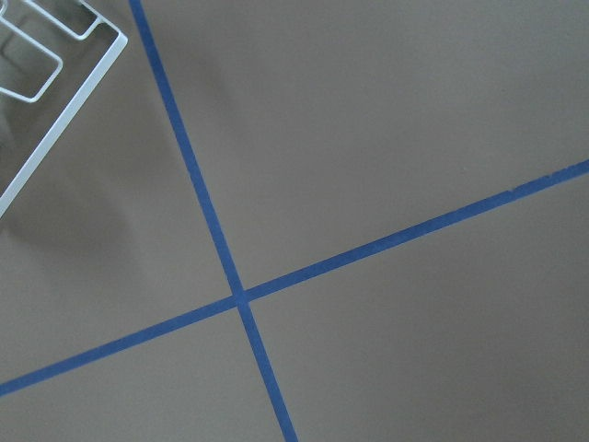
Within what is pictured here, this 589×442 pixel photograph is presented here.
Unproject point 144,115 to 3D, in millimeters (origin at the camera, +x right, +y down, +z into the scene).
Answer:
(-127, -91, 362)

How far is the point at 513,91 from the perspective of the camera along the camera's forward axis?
0.343 metres

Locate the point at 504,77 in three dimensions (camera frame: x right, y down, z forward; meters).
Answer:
(0.169, -0.117, 0.344)

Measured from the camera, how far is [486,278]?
34.2 cm

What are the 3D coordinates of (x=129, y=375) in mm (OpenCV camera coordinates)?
(-139, 127, 358)

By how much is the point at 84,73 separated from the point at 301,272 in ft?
0.821

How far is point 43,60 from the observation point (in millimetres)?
367

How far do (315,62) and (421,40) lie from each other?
3.46 inches

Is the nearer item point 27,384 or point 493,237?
point 493,237

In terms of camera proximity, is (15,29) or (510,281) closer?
(510,281)

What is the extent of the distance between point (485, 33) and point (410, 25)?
0.197 ft

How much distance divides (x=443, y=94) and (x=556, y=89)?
8.9cm

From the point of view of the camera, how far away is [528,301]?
339 millimetres

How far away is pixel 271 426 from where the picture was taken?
35.0 centimetres

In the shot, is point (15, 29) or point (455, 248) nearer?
point (455, 248)

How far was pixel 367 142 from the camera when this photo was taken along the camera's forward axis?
35.0cm

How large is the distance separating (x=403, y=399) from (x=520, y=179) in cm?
20.0

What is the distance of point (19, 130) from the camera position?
14.44 inches

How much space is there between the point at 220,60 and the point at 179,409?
11.54 inches

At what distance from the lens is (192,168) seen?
1.174 feet

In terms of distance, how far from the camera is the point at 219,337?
35.4 centimetres
